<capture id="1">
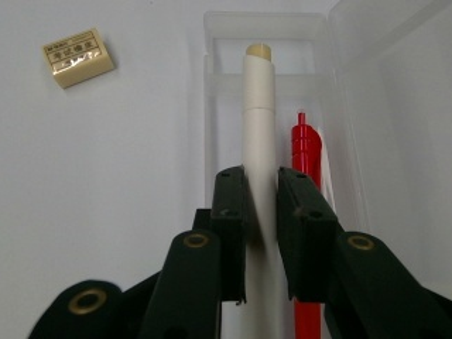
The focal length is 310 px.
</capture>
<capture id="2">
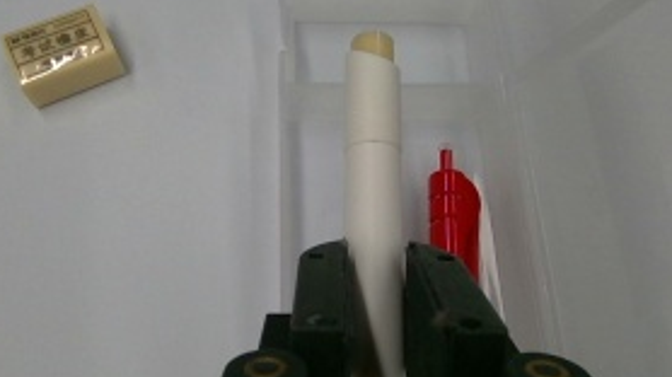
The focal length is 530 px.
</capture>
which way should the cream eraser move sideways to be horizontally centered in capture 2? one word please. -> right
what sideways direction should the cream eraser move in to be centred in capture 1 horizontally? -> right
